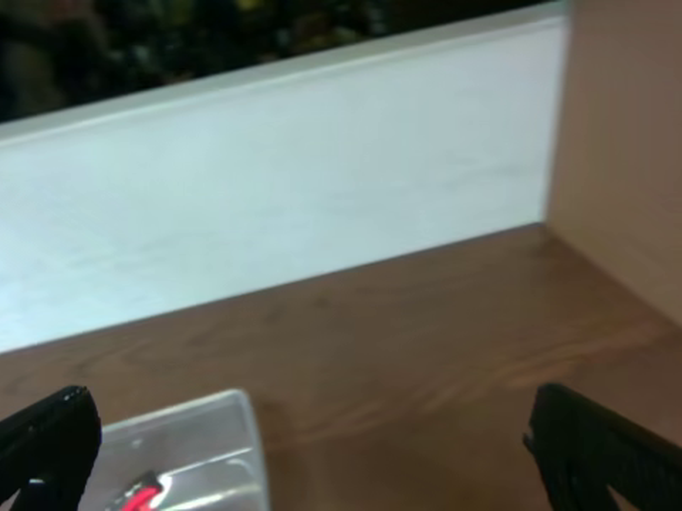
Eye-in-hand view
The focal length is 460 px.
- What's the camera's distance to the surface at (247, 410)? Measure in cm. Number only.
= 51.0
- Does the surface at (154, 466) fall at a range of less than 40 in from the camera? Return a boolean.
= true
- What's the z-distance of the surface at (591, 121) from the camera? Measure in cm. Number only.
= 75.0
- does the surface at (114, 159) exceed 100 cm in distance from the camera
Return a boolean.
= false
